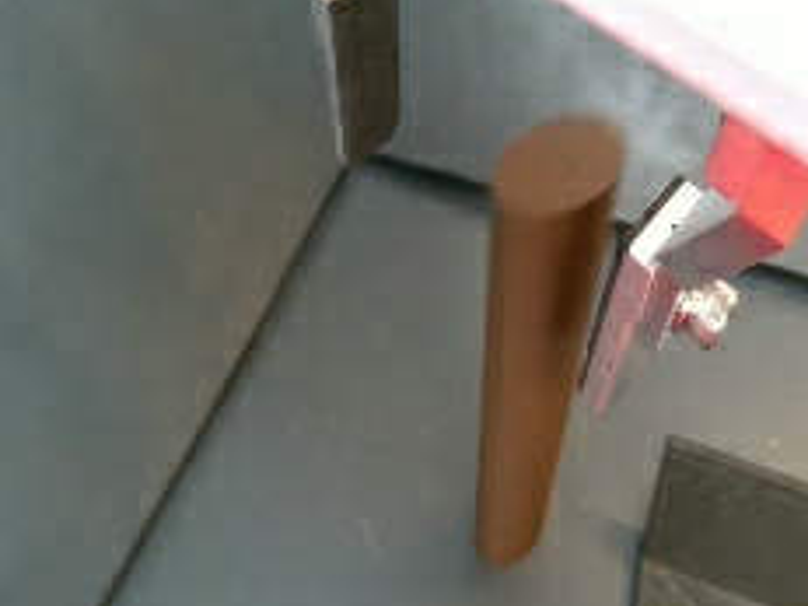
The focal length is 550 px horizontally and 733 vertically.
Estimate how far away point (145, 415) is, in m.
0.246
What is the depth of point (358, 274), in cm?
31.6
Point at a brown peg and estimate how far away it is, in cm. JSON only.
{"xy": [554, 183], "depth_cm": 12.1}
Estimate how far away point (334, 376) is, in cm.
28.4
